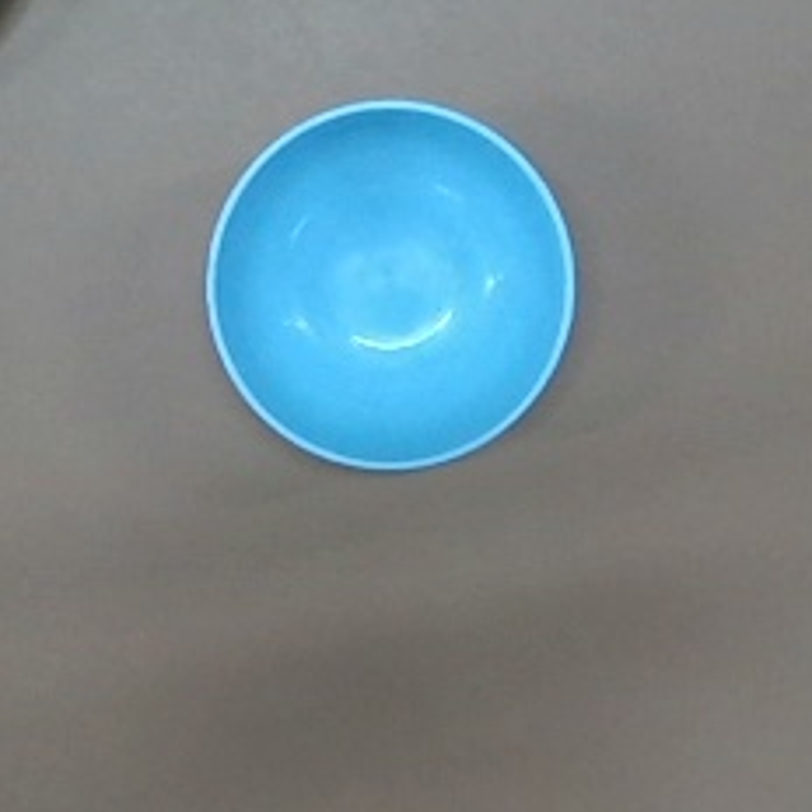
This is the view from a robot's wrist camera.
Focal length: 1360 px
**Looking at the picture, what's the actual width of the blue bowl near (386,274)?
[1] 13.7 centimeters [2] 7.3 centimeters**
[1]

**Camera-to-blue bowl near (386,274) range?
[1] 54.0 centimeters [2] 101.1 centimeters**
[1]

